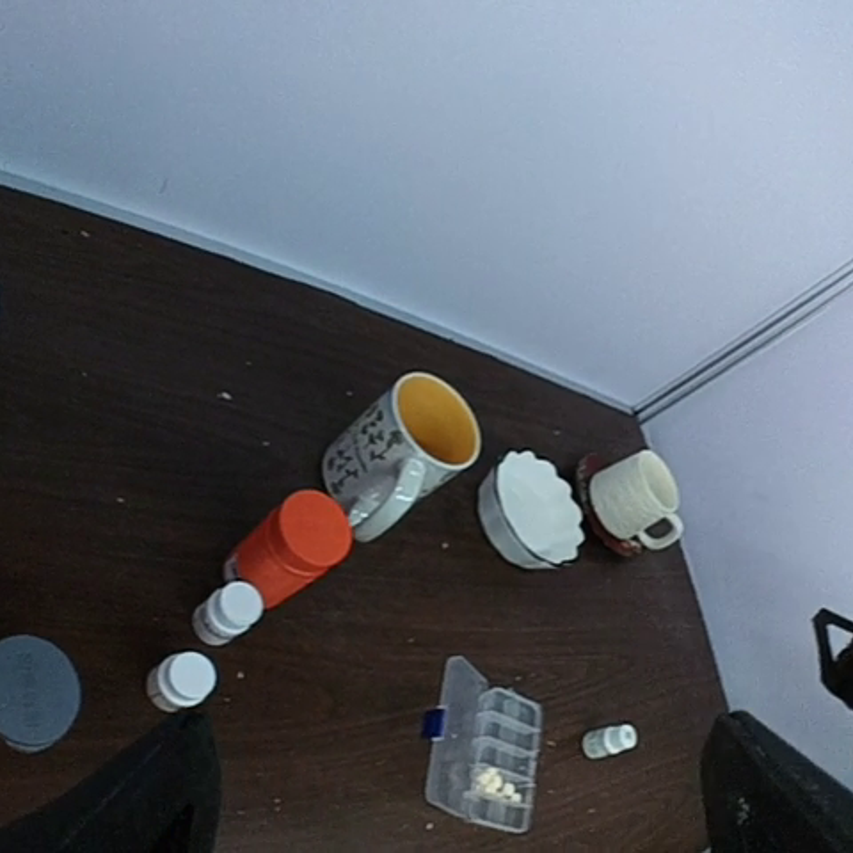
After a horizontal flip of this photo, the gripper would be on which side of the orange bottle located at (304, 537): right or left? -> left
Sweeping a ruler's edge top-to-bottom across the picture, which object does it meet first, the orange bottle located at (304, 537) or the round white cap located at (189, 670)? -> the orange bottle
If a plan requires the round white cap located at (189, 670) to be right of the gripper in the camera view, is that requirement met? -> no
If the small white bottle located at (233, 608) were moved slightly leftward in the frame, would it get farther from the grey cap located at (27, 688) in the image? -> no
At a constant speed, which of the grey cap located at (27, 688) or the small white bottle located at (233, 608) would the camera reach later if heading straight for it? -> the small white bottle
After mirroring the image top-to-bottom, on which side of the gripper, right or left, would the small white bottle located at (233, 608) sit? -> left
